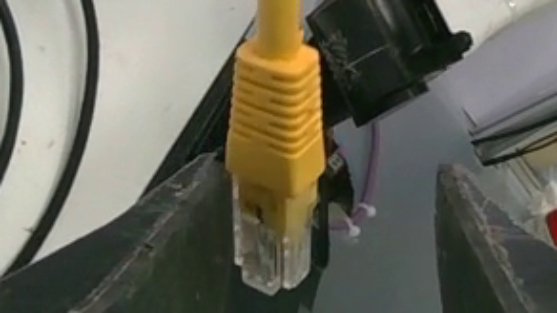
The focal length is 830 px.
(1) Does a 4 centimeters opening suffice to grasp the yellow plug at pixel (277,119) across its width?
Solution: yes
